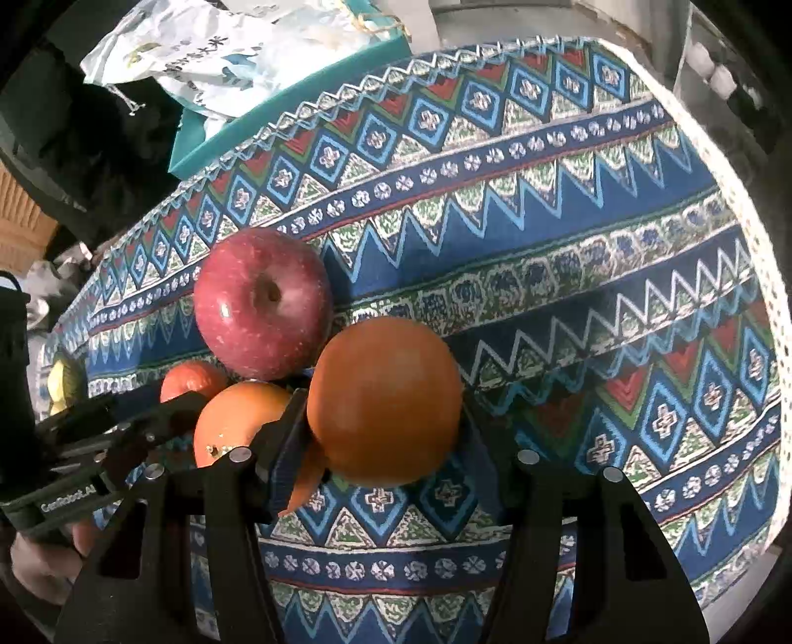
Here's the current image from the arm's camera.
### After rotating the photo 90 degrees clockwise, is the large round orange near (386, 385) higher or lower than the red apple?
lower

### Poking the red apple so it drifts toward the large round orange near (386, 385): left or right side, as the camera sees it?
left

### To remove the part of the teal crate near (193, 153) from the shot by discarding one half, left or right, which half goes?
left

### Scanning the photo from top to bottom, do you reach the large round orange near (386, 385) before the red apple?
no

